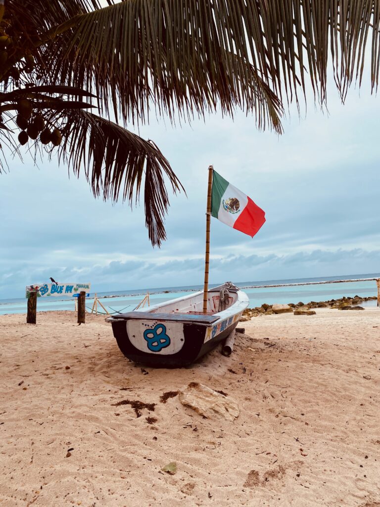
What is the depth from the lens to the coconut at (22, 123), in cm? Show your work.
Edges: (22, 116), (22, 130)
Actual span across the view ≈ 13.1 cm
Span in pixels = 130 − 116 = 14 px
Focal length ≈ 320 px
Distance = focal length × actual span ÷ span in pixels = 320 × 13.1 ÷ 14 = 299.4 cm
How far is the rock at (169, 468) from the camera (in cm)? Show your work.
Edges: (161, 468), (177, 468)
Actual span across the view ≈ 11.1 cm
Span in pixels = 177 − 161 = 16 px
Distance = focal length × actual span ÷ span in pixels = 320 × 11.1 ÷ 16 = 222.0 cm
